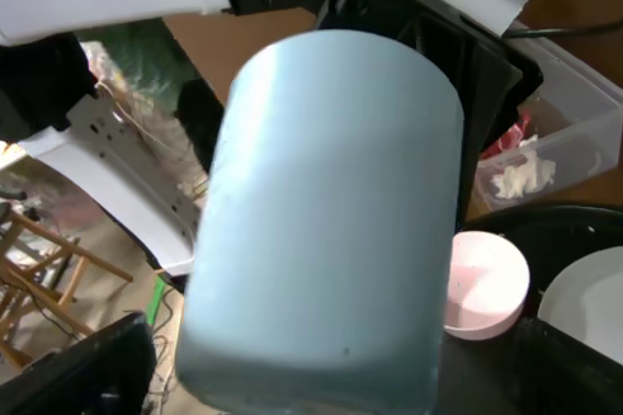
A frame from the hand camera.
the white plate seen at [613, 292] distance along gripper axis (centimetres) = 24.8
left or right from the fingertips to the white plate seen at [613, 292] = right
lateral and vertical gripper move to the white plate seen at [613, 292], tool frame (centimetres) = right by 27.1 and down by 18.8
